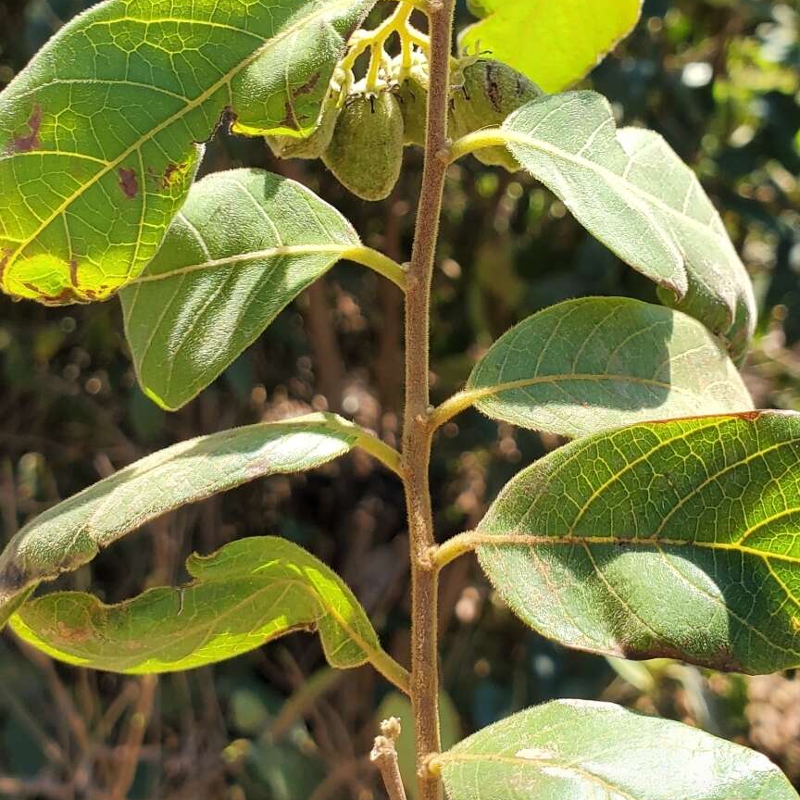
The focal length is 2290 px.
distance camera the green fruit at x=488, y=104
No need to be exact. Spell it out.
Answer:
Two hundred ninety millimetres
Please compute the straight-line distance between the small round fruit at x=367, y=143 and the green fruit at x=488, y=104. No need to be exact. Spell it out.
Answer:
Eighteen millimetres
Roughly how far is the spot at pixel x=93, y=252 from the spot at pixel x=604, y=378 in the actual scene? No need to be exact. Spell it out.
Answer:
Sixty-seven millimetres
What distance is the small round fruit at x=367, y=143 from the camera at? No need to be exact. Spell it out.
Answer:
Two hundred eighty-three millimetres
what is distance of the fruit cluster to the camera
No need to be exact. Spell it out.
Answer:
Two hundred eighty-nine millimetres
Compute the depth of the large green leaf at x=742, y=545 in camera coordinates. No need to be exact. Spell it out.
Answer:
Two hundred seventy millimetres
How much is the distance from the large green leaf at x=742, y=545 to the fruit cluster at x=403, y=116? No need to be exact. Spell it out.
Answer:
Sixty-eight millimetres
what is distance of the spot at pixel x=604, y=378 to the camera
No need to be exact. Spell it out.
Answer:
Two hundred eighty-eight millimetres
